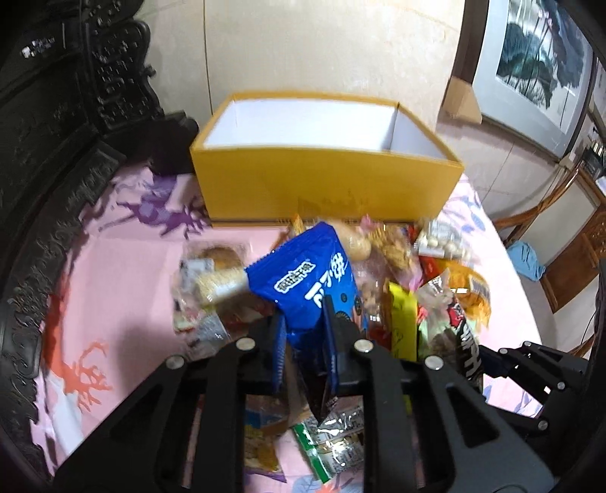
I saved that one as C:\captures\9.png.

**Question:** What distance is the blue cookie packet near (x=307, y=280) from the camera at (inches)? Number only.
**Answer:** 4.8

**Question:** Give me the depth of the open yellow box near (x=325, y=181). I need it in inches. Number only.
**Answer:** 9.8

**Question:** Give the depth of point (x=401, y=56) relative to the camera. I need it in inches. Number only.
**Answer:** 11.8

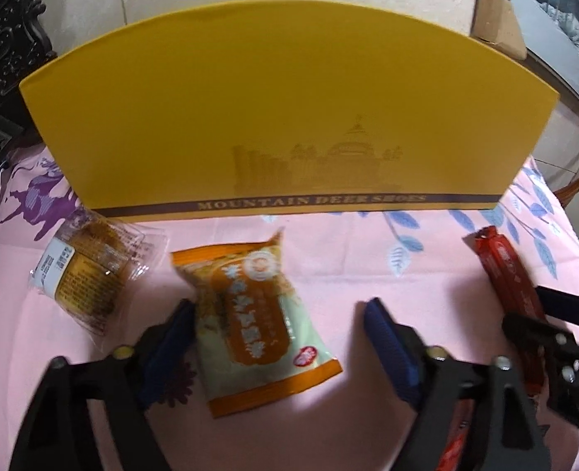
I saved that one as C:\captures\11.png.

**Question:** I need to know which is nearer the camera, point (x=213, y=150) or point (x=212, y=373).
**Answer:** point (x=212, y=373)

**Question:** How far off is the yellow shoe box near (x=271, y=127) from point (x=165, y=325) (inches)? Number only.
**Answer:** 3.7

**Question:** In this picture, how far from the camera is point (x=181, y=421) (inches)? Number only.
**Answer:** 3.3

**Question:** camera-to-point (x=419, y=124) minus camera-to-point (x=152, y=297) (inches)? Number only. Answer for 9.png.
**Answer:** 3.4

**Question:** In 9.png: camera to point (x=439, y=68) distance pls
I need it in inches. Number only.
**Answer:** 12.0

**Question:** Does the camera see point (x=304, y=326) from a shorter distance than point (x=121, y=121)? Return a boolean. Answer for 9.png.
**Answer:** true

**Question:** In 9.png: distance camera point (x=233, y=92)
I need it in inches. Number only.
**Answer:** 13.7

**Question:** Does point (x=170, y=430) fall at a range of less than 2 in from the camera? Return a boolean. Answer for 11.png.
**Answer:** false

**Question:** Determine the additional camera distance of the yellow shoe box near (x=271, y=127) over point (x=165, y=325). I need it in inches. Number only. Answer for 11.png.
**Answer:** 0.9

